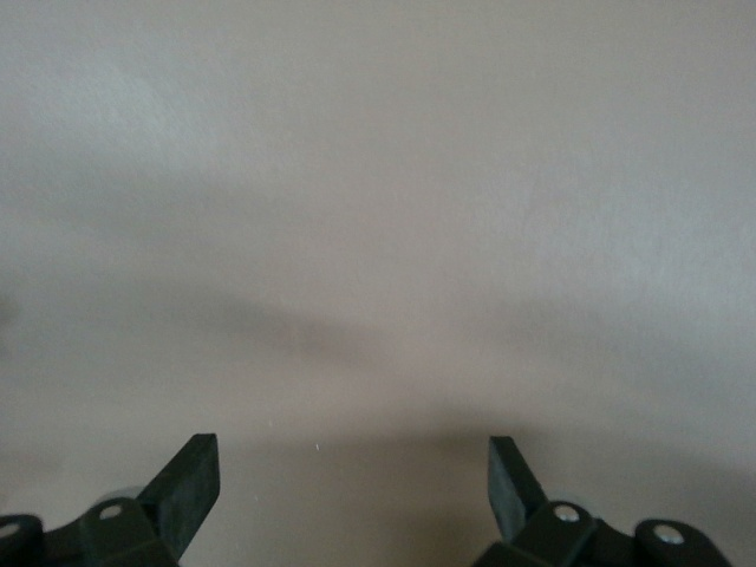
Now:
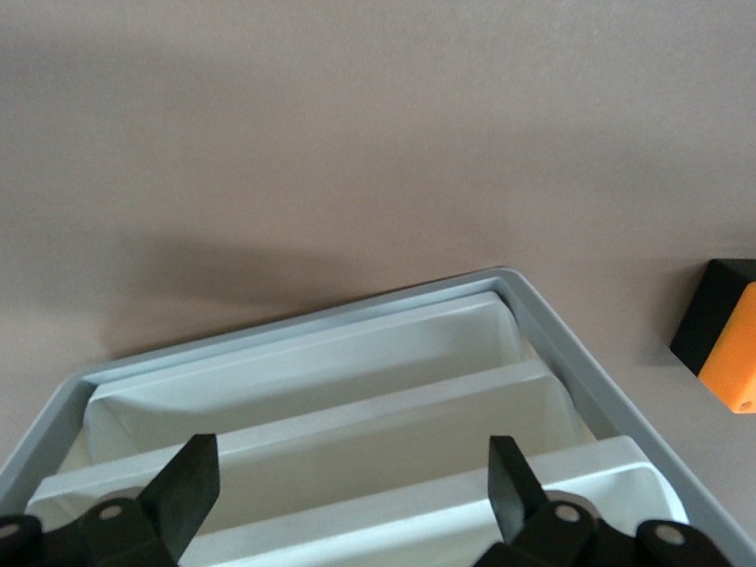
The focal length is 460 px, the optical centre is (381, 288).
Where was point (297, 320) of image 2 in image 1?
out of view
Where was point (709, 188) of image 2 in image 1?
out of view
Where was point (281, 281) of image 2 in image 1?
out of view
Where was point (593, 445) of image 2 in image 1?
out of view
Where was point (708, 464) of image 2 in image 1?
out of view
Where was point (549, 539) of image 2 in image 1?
on the gripper
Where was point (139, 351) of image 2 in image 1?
out of view
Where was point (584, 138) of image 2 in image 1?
out of view
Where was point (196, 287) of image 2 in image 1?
out of view
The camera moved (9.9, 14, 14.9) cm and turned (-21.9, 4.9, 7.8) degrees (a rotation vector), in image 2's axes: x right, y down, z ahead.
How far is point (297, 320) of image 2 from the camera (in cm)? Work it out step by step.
Match in image 1: out of view, so can't triangulate
Depth by eye ≈ 27.8 cm
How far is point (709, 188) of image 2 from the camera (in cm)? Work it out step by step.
Match in image 1: out of view, so can't triangulate
Depth by eye ≈ 27.3 cm
